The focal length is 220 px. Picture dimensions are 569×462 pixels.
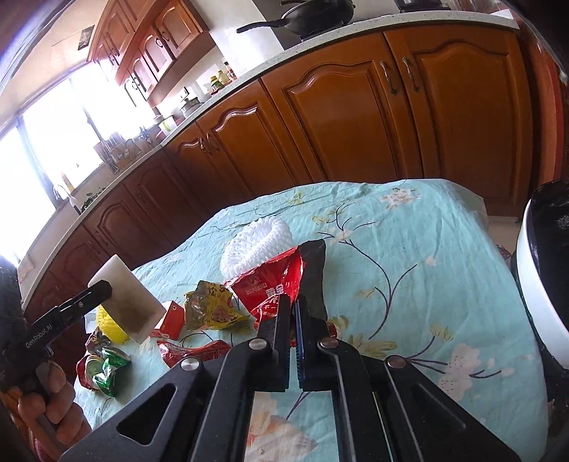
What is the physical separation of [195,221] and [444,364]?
1.52m

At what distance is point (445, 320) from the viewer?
0.13 metres

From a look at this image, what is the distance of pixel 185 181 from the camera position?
52.11 inches

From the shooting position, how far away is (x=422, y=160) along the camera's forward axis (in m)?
0.60

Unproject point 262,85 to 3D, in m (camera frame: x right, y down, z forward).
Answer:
(-0.098, -0.575, 0.639)

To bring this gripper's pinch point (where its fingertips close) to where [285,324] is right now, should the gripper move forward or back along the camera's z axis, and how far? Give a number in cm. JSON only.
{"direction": "back", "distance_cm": 3.5}

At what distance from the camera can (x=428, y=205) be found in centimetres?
21.8

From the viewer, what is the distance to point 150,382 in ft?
0.67

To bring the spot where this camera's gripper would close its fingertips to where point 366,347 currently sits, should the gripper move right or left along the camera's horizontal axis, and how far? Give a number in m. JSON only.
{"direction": "right", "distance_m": 0.059}

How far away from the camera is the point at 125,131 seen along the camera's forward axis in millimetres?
1224

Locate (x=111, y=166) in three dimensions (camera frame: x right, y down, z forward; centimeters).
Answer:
(-130.3, -56.9, 113.6)

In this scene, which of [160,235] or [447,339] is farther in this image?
[160,235]

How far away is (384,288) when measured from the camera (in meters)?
0.18

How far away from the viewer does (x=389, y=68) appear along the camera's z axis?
1.388 ft

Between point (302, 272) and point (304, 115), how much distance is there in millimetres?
726

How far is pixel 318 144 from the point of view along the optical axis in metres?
0.75

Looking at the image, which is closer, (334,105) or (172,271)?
(172,271)

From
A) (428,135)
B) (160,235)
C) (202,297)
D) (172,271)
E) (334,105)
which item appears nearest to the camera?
(202,297)

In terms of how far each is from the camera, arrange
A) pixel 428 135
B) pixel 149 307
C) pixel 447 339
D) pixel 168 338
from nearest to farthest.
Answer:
pixel 447 339
pixel 149 307
pixel 168 338
pixel 428 135

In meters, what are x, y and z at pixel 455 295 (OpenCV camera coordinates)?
(0.135, 0.042, 0.138)

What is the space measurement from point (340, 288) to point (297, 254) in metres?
0.08

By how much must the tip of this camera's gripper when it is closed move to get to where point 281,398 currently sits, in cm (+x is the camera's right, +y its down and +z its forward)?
(-0.8, 8.9, 1.6)

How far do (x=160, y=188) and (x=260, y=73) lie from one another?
0.97 m

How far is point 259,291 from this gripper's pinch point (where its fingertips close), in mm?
30

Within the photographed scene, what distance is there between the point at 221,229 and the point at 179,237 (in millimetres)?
931

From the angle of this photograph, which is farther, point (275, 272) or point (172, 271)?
point (172, 271)

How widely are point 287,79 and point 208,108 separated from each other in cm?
42.3
